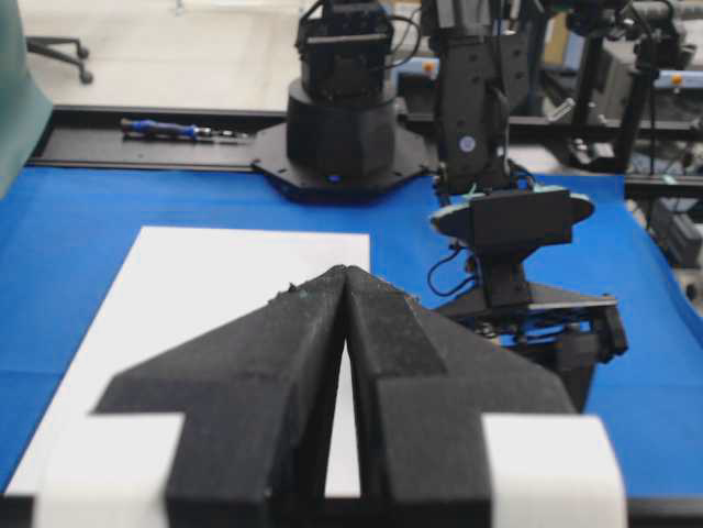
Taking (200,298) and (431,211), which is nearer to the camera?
(200,298)

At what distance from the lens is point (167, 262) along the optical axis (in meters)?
0.640

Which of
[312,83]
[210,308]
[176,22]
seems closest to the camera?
[210,308]

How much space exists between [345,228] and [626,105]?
0.403 metres

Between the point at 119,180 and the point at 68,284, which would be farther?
the point at 119,180

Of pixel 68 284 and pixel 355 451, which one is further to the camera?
pixel 68 284

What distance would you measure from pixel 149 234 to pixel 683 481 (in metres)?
0.638

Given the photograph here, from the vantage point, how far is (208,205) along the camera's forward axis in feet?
2.429

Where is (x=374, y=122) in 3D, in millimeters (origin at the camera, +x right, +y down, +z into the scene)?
(36, -147, 746)

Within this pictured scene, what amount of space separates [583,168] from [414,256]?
1.058 ft

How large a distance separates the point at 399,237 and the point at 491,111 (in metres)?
0.200

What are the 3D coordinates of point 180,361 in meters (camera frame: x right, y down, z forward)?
(-0.016, 0.010, 0.072)

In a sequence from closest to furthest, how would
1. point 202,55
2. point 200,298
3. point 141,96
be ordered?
point 200,298 → point 141,96 → point 202,55

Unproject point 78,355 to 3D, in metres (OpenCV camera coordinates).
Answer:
(-0.039, 0.014, 0.104)

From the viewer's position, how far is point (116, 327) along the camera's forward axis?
0.386ft

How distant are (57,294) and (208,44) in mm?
3350

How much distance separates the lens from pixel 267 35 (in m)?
3.880

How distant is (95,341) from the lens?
11.0 cm

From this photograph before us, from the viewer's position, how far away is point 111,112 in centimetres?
92.1

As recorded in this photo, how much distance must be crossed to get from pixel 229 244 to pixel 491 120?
27.6 cm

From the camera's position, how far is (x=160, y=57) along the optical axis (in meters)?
3.497

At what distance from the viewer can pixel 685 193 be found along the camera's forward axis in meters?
0.804

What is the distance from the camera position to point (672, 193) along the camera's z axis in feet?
2.642
